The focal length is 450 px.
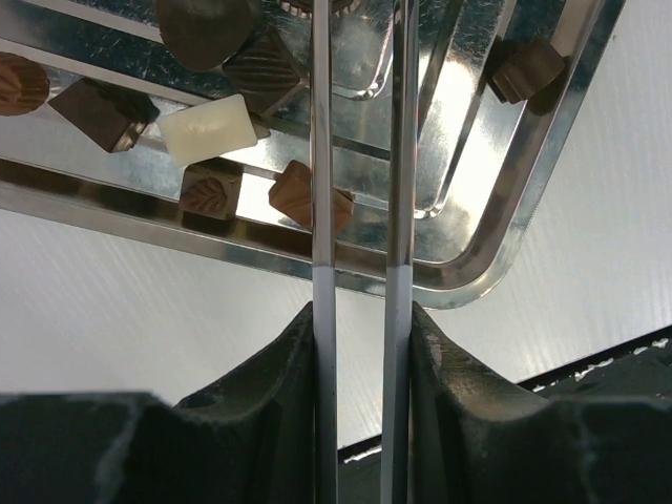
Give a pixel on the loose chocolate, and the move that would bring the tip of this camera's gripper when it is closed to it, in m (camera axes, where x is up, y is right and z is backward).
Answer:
(206, 128), offset (0.068, -0.061, -0.036)

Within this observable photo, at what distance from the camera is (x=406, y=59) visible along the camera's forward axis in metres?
0.109

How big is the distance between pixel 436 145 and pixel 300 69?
68mm

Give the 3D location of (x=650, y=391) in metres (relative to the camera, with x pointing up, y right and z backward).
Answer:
(-0.084, 0.189, -0.257)

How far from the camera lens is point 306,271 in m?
0.217

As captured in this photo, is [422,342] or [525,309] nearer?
[422,342]

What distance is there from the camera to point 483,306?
23.7 cm

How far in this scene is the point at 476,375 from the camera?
0.085 meters

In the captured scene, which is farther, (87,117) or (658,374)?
(658,374)

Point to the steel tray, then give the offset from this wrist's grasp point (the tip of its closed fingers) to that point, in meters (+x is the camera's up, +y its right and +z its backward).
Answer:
[505,210], offset (0.039, 0.072, -0.062)

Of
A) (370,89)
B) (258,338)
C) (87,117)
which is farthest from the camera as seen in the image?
(258,338)

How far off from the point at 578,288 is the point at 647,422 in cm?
22.9

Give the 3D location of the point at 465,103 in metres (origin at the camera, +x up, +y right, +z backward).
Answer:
(0.067, 0.058, -0.200)

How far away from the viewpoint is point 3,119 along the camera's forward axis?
0.658 feet

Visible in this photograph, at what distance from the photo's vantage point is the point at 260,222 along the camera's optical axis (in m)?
0.218

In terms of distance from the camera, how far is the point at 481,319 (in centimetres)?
24.0

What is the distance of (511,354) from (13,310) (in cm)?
25.9

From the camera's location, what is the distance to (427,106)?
20.0 cm

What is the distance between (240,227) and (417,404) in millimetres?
144
